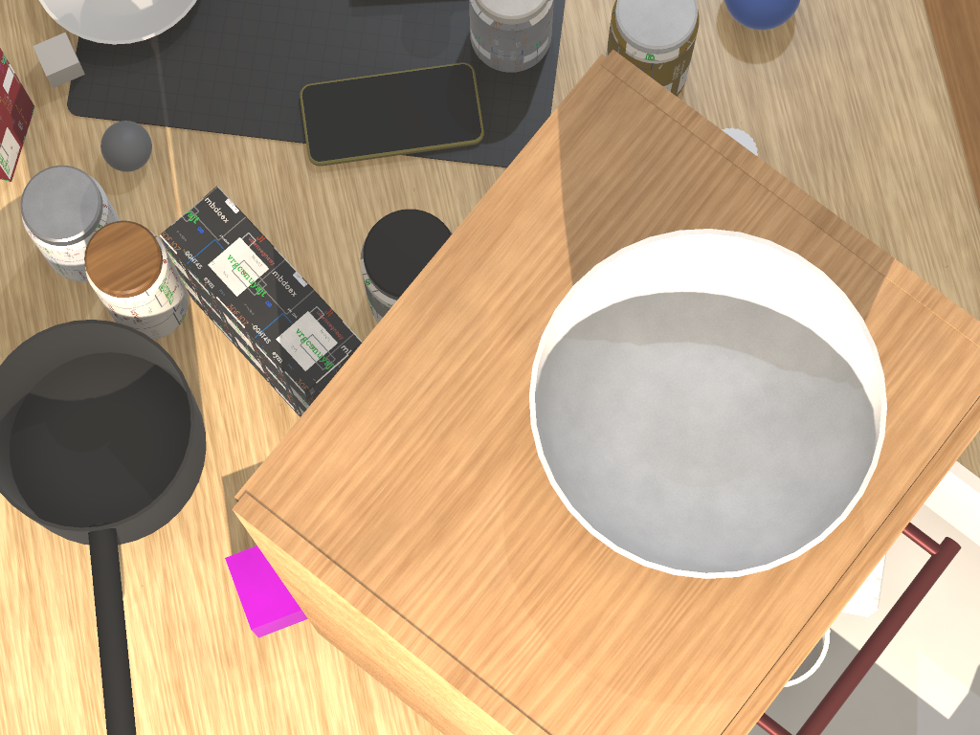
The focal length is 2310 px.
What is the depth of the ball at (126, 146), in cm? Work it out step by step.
Actual span: about 4.2 cm
Opposite edges: (118, 170), (134, 123)
Span in the image = sqrt((134 - 118)^2 + (170 - 123)^2) = 50 px
Depth = focal length * actual span / span in the image = 2310 * 4.2 / 50 = 194.0 cm
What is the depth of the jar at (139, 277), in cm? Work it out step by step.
Actual span: about 6.2 cm
Opposite edges: (100, 299), (170, 262)
Span in the image = sqrt((170 - 100)^2 + (299 - 262)^2) = 79 px
Depth = focal length * actual span / span in the image = 2310 * 6.2 / 79 = 181.3 cm
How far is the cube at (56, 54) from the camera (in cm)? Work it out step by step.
Actual span: about 3.7 cm
Opposite edges: (49, 39), (68, 80)
Span in the image = sqrt((68 - 49)^2 + (80 - 39)^2) = 45 px
Depth = focal length * actual span / span in the image = 2310 * 3.7 / 45 = 189.9 cm
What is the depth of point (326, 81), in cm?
196.3
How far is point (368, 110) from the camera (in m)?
1.956
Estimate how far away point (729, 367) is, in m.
1.274
